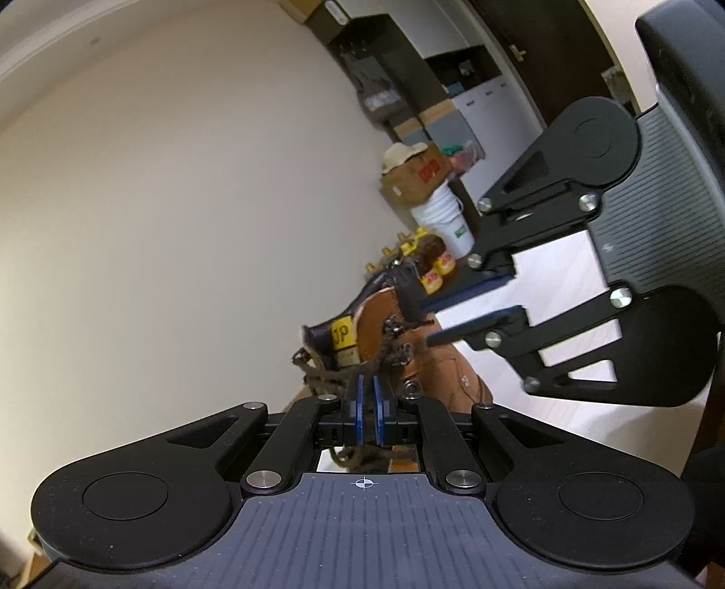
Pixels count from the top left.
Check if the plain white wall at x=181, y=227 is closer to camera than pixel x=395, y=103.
Yes.
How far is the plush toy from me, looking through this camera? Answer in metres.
Not in this picture.
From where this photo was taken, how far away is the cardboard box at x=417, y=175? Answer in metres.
1.98
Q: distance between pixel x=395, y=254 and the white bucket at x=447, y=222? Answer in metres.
0.42
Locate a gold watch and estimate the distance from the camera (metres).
Not found.
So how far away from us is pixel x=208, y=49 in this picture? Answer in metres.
1.50
